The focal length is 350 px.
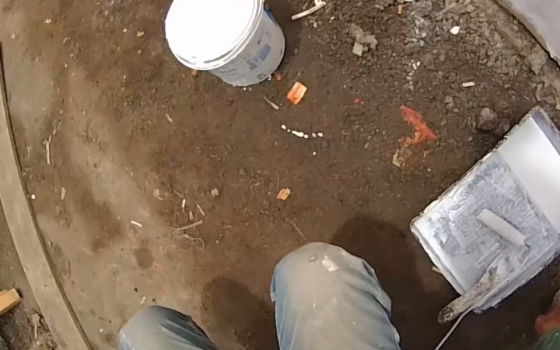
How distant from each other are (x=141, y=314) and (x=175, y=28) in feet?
1.628

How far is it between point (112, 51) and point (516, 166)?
1010 millimetres

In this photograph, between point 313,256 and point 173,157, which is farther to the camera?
point 173,157

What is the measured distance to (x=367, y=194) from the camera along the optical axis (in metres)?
0.695

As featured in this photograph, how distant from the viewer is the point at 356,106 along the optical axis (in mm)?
698

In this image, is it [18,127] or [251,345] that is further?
[18,127]

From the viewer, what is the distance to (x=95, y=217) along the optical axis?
861 mm

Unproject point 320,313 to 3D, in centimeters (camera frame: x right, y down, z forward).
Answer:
(4.8, 17.1, 40.9)

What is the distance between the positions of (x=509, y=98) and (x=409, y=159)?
0.876 ft

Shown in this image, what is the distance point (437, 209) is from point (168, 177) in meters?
0.593

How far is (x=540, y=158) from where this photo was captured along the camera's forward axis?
57.1 centimetres

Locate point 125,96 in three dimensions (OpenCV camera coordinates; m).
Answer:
(-0.400, -0.191, 0.830)

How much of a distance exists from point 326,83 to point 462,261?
18.42 inches

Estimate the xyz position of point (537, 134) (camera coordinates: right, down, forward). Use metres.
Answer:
(0.512, -0.064, 0.566)

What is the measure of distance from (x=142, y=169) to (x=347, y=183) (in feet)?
1.595

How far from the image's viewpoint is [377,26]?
0.670 m

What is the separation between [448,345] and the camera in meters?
0.649

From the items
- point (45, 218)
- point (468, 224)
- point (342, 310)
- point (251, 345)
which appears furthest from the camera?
point (45, 218)

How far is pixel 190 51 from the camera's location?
0.567 meters

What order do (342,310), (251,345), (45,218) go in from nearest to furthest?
(342,310) < (251,345) < (45,218)

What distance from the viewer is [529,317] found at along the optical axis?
615 millimetres

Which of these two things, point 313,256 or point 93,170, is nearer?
point 313,256

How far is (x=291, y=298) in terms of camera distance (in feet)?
1.411
